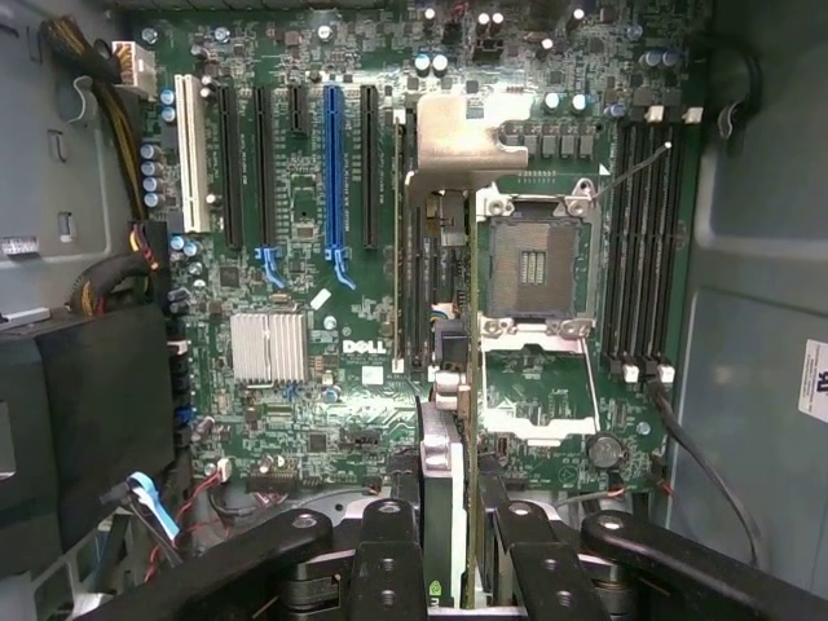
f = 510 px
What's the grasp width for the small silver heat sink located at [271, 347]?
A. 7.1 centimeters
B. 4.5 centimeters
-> B
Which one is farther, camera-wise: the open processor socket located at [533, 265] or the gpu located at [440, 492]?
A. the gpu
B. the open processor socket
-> B
